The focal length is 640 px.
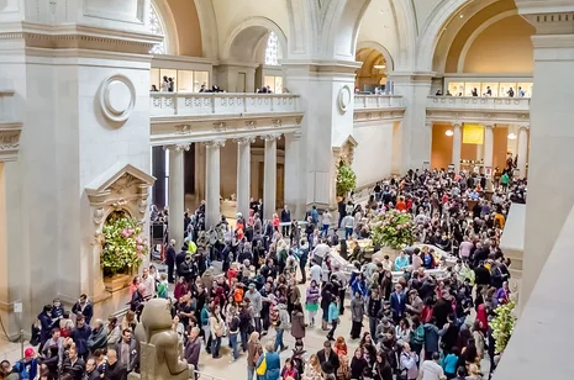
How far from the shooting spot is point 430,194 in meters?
24.3

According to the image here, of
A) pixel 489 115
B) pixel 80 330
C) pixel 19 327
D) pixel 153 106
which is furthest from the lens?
pixel 489 115

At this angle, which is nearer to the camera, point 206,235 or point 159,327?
point 159,327

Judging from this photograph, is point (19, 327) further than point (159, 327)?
Yes

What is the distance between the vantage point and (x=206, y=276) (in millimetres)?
12987

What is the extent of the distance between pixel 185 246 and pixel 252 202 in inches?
272

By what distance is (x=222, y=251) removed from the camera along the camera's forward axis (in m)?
16.6

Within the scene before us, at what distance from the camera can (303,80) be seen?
22370 millimetres

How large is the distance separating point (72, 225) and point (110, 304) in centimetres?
196

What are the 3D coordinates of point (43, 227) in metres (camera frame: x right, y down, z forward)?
(-4.94, 0.77, 13.03)

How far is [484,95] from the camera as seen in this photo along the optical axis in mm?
33461

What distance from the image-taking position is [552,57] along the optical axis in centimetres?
826

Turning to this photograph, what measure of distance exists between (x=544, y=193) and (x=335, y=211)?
15240 mm

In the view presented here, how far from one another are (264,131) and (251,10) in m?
5.99

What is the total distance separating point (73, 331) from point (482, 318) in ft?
22.4

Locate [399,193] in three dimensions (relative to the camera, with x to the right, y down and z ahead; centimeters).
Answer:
(438, 12, 2501)

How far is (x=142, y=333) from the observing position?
8429mm

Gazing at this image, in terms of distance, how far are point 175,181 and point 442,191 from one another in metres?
11.4

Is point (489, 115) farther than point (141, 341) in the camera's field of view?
Yes

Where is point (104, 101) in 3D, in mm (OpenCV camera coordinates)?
(-3780, -1825, 13313)

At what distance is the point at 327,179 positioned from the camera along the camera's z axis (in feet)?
75.9

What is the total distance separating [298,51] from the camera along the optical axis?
865 inches

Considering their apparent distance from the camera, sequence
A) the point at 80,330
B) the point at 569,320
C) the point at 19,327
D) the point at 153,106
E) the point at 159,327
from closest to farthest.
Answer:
1. the point at 569,320
2. the point at 159,327
3. the point at 80,330
4. the point at 19,327
5. the point at 153,106
